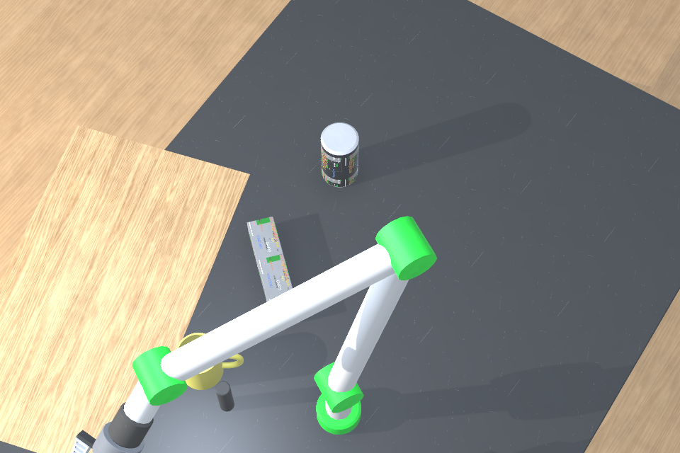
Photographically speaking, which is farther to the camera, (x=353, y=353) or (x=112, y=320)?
(x=112, y=320)

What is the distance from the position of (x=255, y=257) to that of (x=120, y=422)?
0.51 meters

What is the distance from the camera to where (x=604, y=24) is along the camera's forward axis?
10.142ft

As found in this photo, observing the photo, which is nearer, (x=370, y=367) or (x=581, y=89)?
(x=370, y=367)

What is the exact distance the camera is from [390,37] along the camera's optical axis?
7.590 ft

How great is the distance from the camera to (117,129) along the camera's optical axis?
2949mm

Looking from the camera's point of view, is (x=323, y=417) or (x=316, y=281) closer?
(x=316, y=281)

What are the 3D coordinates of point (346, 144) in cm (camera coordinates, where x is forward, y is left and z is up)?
(206.4, -1.2, 14.2)

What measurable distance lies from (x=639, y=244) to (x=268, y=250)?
650 mm

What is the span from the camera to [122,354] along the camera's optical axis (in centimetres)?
202.0

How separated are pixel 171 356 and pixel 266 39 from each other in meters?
0.88

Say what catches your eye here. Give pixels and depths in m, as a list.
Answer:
- cylinder (224,396): 1.905 m

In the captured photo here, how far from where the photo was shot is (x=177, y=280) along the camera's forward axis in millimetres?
2081

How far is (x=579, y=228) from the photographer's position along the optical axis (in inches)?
83.73

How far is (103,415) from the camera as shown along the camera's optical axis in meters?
1.97

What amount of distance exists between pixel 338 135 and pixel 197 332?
0.41 metres

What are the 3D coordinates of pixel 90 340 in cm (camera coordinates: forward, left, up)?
(203.1, 42.2, -19.2)

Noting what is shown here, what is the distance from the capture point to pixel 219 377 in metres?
1.99
